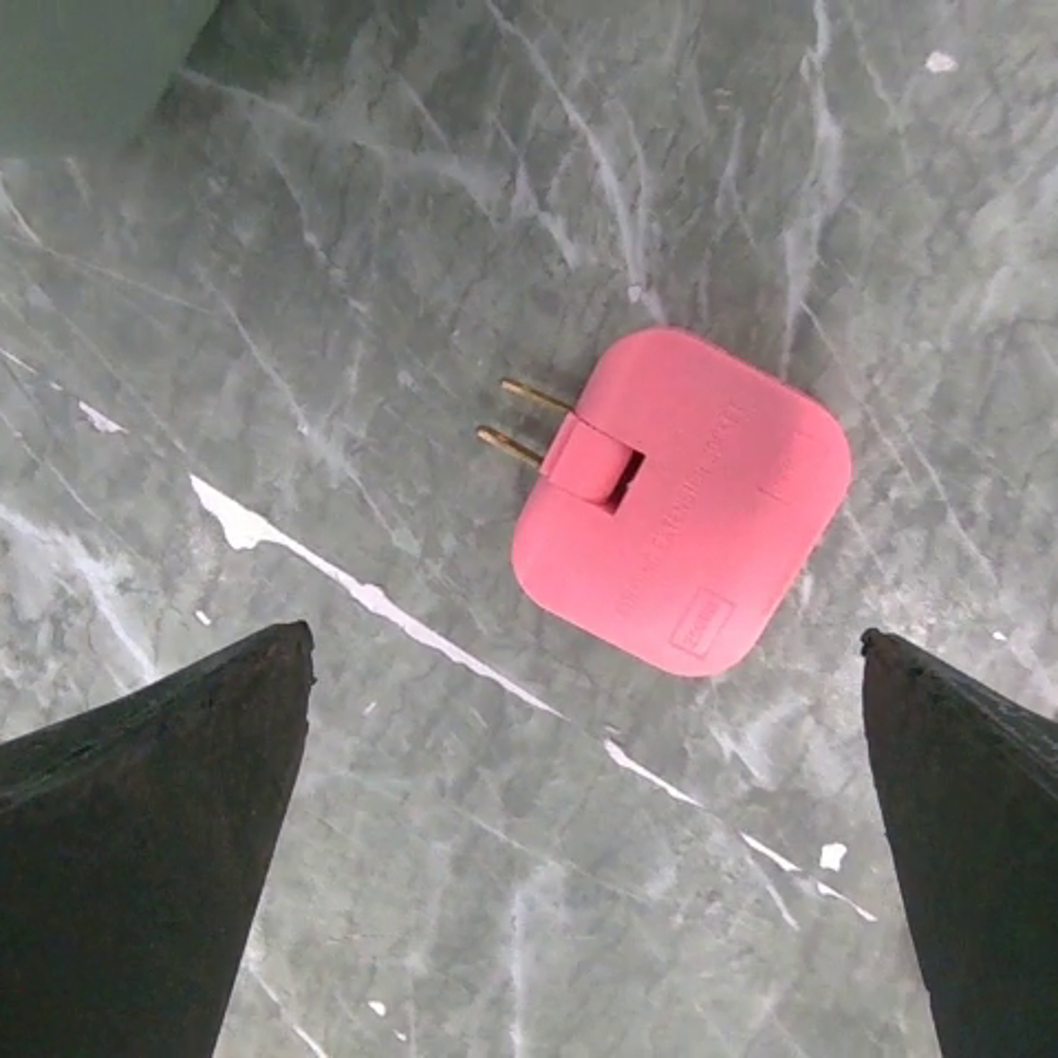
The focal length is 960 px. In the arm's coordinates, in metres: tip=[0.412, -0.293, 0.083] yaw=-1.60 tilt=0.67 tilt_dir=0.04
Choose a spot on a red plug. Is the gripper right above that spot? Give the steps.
Red plug: at (691, 486)
Going straight down, the gripper lands at: (608, 564)
Error right in the picture ~ 0.017 m
Error up in the picture ~ 0.018 m
Picture right, in the arm's axes = (cos(yaw), sin(yaw)) = (cos(-1.60), sin(-1.60)) = (-0.029, -1.000)
Picture up, in the arm's axes = (-sin(yaw), cos(yaw)) = (1.000, -0.029)
Move = error right * picture right + error up * picture up = 0.017 * (-0.029, -1.000) + 0.018 * (1.000, -0.029) = (0.018, -0.018) m
Target = tip + move = (0.412, -0.293) + (0.018, -0.018) = (0.430, -0.311) m
Length of the move = sqrt(0.018**2 + (-0.018)**2) = 0.025 m
Lined up (within 0.02 m)? 0.025 >= 0.02, so no
